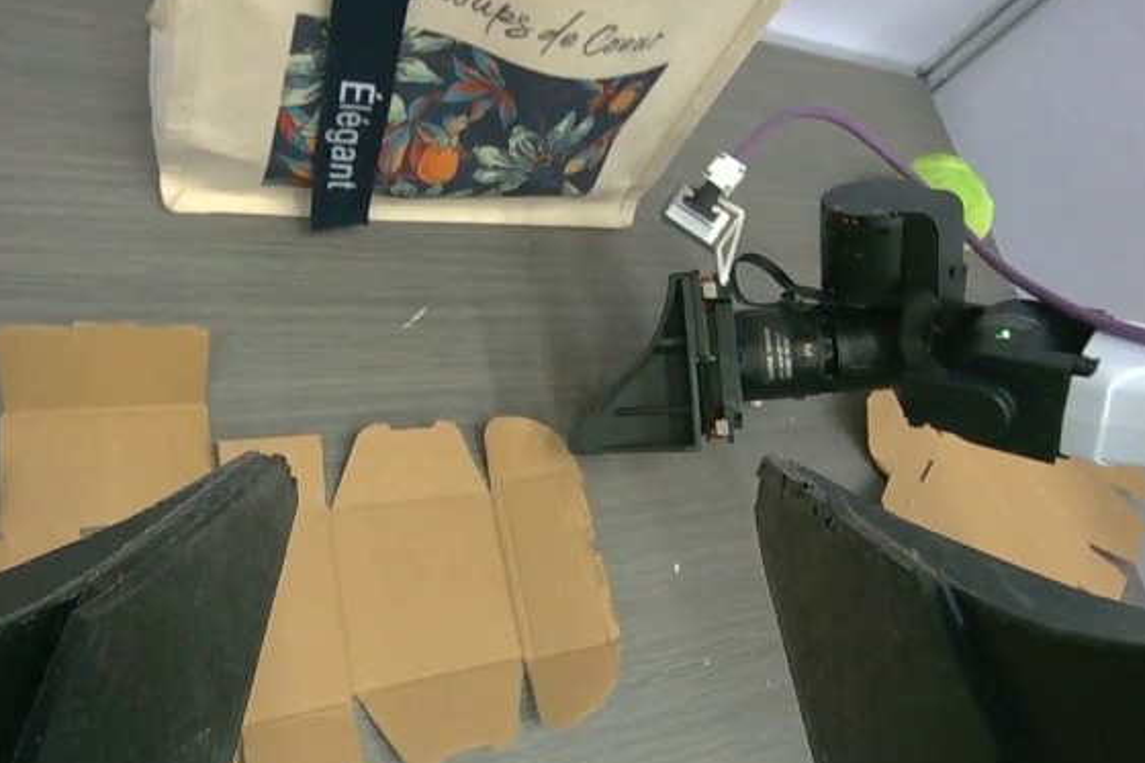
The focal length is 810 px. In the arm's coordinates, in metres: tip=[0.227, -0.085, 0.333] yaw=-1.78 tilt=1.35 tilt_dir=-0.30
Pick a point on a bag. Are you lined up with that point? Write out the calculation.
Bag: at (581, 19)
Going straight down, the gripper lands at: (274, 660)
Error right in the picture ≈ 0.082 m
Error up in the picture ≈ 0.289 m
Picture right, in the arm's axes = (cos(yaw), sin(yaw)) = (cos(-1.78), sin(-1.78)) = (-0.208, -0.978)
Picture up, in the arm's axes = (-sin(yaw), cos(yaw)) = (0.978, -0.208)
Move = error right × picture right + error up × picture up = 0.082 × (-0.208, -0.978) + 0.289 × (0.978, -0.208) = (0.266, -0.140) m
New position = tip + move = (0.227, -0.085) + (0.266, -0.140) = (0.493, -0.225) m
Length of the move = √(0.266² + (-0.140)²) = 0.301 m
Lined up (within 0.02 m)? 0.301 ≥ 0.02, so no
